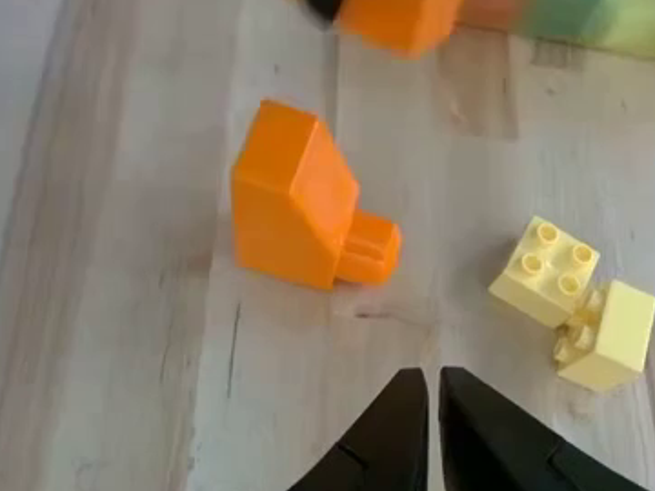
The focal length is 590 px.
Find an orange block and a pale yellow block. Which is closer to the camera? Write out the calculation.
Orange block: pixel (308, 240), depth ≈ 19.9 cm
Pale yellow block: pixel (543, 282), depth ≈ 22.9 cm
Compare the depths: 19.9 < 22.9
Answer: orange block
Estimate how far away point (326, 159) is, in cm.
19.3
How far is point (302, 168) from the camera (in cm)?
18.1
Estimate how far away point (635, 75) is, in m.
0.311
